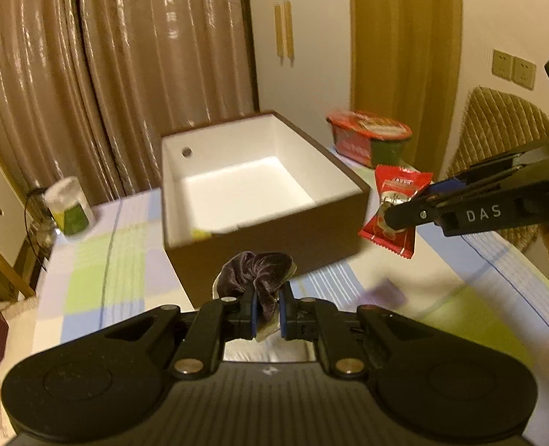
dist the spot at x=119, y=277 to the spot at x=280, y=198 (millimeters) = 306
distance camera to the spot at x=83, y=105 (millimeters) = 971
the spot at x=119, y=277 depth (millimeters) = 364
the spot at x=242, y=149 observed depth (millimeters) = 570
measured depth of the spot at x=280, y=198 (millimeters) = 494
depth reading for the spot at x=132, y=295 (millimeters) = 340
